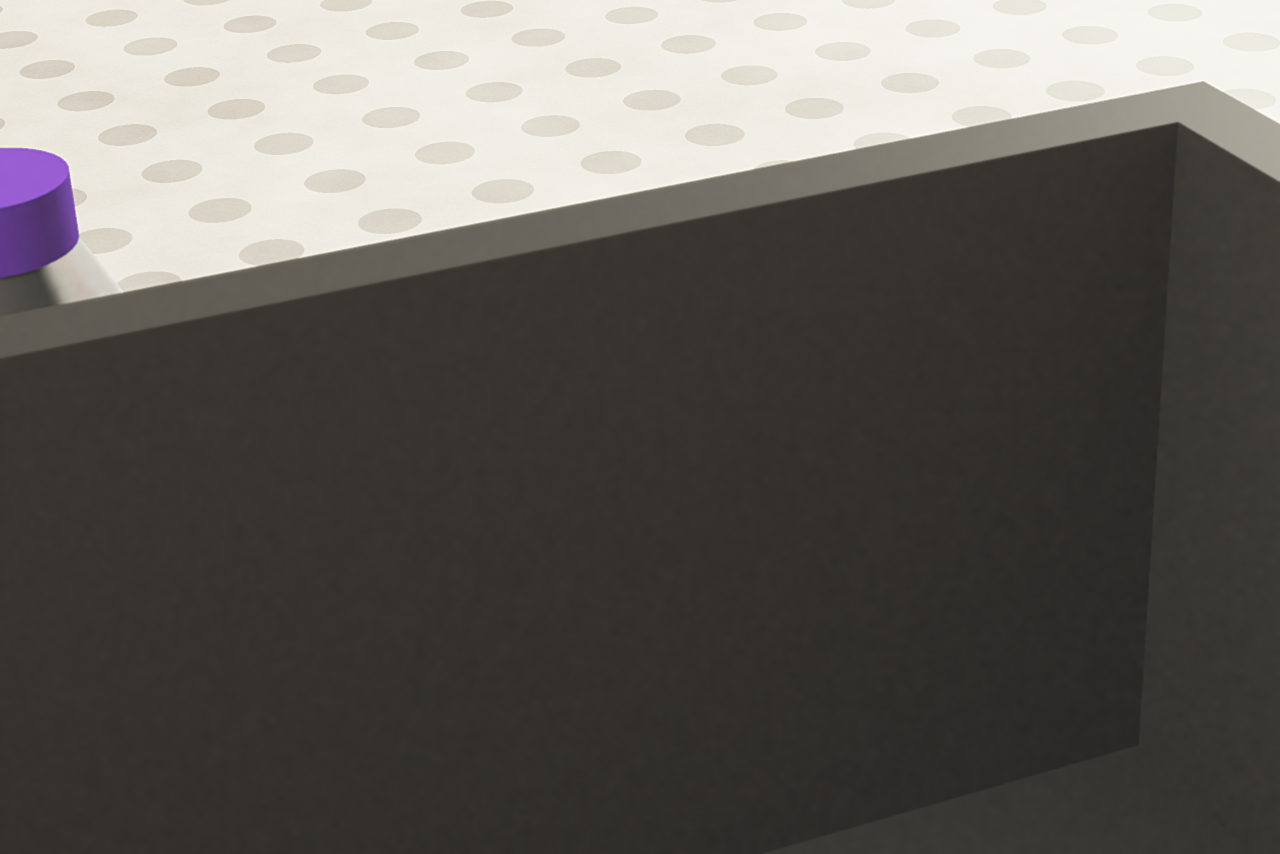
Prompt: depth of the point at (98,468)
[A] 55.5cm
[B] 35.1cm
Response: [B]

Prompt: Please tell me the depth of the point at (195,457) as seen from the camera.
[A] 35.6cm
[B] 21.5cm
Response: [A]

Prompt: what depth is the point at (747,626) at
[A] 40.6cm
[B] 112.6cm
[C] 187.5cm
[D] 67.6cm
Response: [A]

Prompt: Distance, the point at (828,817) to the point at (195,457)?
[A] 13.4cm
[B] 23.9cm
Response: [A]

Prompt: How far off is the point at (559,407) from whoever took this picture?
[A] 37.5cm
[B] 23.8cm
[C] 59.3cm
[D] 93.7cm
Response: [A]

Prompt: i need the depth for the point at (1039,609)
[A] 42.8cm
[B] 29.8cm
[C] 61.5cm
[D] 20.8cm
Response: [A]

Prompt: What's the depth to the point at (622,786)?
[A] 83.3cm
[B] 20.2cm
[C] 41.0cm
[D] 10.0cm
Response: [C]

